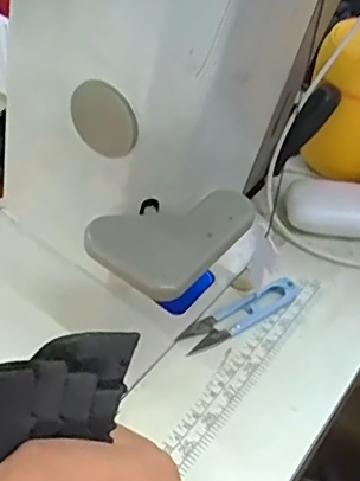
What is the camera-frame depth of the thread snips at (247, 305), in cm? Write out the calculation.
Edge pixels: (180, 340), (292, 280)
Actual size parallel to the image plane ≈ 9.2 cm
Size in the image = √((292 − 180)² + (340 − 280)²) = 127 px
Focal length ≈ 660 px
Depth = focal length × actual size / size in the image = 660 × 9.2 / 127 = 47.8 cm
